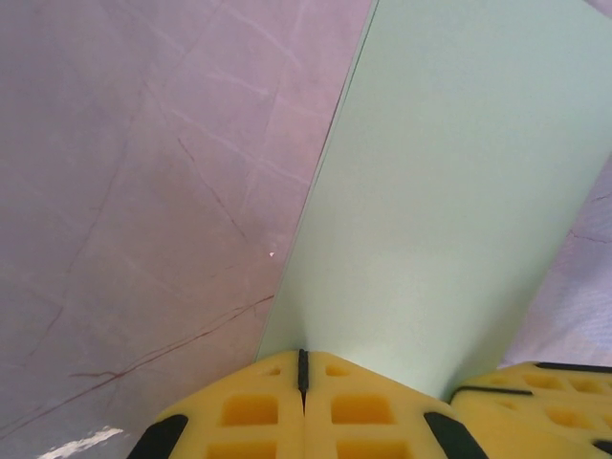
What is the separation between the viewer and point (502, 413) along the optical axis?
0.345ft

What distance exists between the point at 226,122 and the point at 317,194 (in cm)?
2.4

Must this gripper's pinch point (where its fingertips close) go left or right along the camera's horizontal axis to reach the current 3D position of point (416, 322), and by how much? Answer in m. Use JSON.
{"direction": "right", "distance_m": 0.034}

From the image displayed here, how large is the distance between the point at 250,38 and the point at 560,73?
9.4 centimetres

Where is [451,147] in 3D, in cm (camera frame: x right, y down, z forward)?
(3.7, -2.1, 9.3)

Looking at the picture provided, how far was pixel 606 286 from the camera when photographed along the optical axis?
207mm

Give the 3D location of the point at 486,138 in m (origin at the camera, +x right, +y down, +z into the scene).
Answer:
(0.049, -0.024, 0.098)

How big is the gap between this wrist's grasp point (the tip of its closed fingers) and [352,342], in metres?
0.016

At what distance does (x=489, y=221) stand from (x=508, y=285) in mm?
39

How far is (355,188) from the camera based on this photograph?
0.267 feet

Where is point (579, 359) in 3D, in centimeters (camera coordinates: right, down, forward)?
(17.5, 8.0, 23.2)

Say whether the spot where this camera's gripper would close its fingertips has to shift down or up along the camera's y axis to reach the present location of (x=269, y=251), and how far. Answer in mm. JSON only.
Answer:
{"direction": "up", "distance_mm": 31}

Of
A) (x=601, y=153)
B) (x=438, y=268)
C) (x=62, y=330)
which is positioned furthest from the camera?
(x=601, y=153)

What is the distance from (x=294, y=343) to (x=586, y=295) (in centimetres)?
18.4

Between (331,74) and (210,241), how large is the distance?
0.125ft

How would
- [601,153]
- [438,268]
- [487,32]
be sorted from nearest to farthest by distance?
[487,32] → [438,268] → [601,153]

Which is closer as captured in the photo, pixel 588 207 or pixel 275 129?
pixel 275 129

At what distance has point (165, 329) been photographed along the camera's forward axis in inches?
2.78

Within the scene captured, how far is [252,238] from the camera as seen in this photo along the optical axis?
7.3 centimetres

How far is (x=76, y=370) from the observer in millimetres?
64

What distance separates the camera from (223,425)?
6.5cm

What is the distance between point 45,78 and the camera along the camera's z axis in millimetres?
48

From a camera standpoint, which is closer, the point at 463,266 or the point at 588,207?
the point at 463,266

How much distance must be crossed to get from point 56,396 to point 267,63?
0.221ft

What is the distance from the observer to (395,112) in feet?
0.261

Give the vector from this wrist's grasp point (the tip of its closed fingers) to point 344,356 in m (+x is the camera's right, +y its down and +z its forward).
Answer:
(0.011, -0.002, 0.008)
